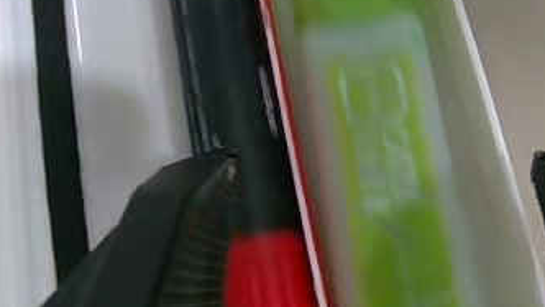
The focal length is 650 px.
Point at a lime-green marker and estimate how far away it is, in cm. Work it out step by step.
Position in the image: (373, 132)
Opposite edges: (312, 180), (449, 154)
Size in the image = sqrt((449 - 312)^2 + (180 - 154)^2) = 139 px
Real size: about 2.5 cm
Distance from the camera = focal length * real size / size in the image = 650 * 2.5 / 139 = 11.7 cm
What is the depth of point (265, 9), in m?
0.13
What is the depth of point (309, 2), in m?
0.13
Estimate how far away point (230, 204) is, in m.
0.11
